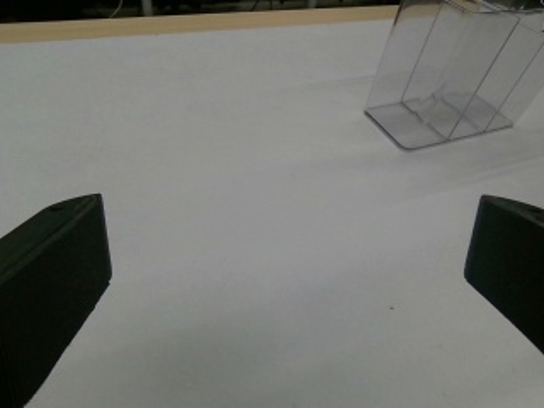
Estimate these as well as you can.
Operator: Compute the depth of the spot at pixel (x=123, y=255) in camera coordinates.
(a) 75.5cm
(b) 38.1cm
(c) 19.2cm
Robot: (c)
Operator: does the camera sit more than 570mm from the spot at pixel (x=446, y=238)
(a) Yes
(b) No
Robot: (b)
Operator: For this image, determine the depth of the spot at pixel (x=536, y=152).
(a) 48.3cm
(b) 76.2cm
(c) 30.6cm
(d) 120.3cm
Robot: (c)
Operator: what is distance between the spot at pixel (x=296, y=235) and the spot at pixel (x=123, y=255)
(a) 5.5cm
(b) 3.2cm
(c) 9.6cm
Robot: (c)
